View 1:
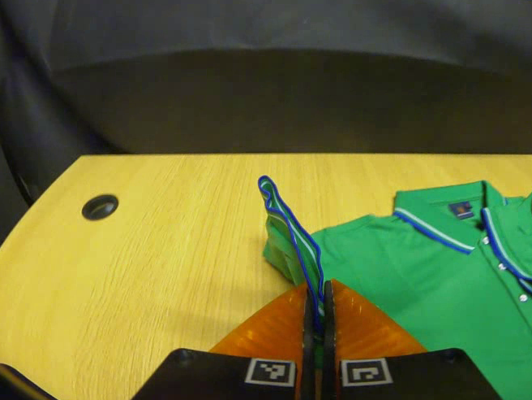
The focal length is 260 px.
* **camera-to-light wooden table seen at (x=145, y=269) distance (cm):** 23.4
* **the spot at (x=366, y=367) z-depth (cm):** 6.1
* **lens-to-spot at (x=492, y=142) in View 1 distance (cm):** 29.7
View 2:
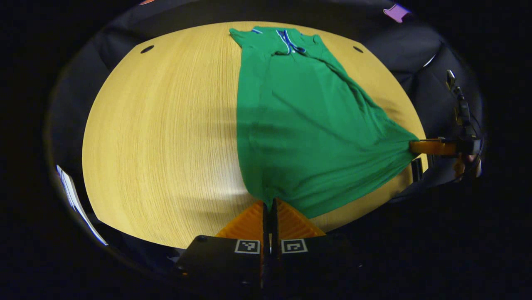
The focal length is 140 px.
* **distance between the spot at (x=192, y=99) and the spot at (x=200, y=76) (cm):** 5.6
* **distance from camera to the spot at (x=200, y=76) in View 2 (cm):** 17.3
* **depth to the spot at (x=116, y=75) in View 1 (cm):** 27.0
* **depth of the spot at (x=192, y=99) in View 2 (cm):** 16.7
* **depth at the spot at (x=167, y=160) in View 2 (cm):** 15.2
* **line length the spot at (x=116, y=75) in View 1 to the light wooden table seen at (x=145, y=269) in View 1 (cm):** 27.4
